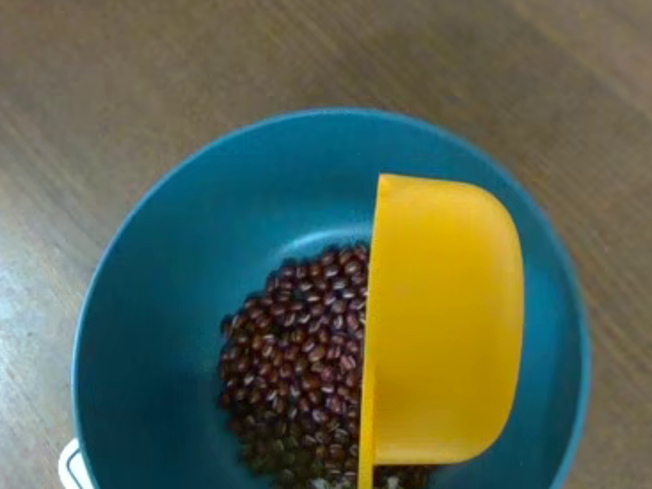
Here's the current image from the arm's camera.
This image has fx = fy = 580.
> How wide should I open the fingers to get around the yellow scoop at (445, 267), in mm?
29 mm.
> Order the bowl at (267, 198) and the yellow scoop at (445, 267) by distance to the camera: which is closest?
The yellow scoop.
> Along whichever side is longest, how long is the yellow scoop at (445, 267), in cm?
5.5 cm.
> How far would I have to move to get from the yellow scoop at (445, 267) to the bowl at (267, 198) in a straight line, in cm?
14.5 cm.
